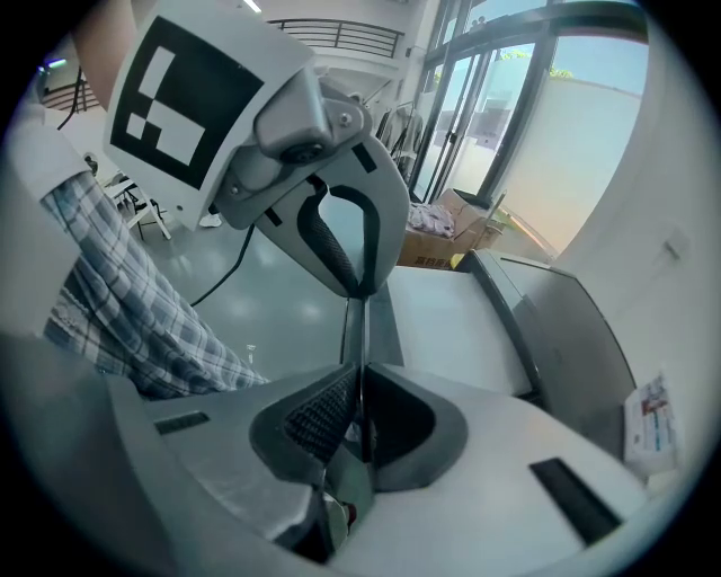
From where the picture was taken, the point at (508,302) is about 168 millimeters away.
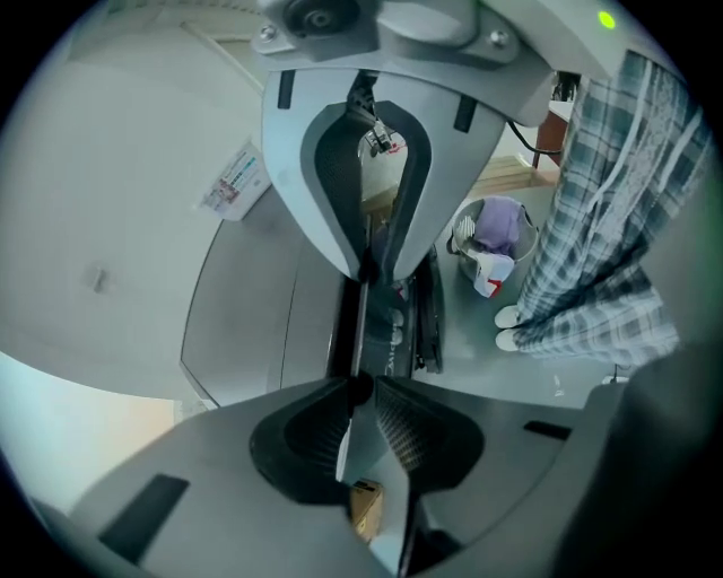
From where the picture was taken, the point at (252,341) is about 150 millimeters away.
